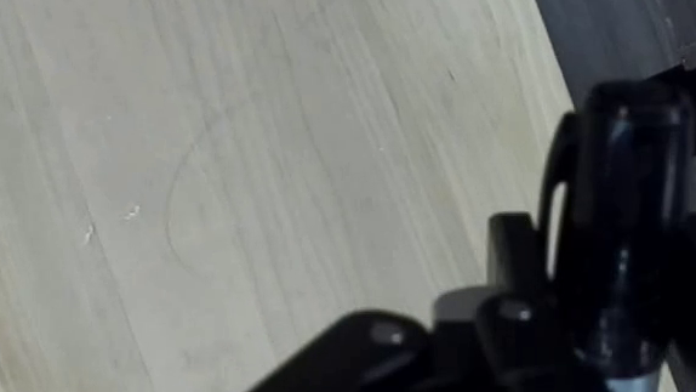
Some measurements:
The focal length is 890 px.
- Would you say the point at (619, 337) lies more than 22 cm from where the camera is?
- no
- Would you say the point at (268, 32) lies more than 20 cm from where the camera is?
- yes
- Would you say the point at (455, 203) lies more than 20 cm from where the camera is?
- yes
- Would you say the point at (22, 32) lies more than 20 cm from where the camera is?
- yes
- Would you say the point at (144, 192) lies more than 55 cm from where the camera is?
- no
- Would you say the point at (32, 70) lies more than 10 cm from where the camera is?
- yes
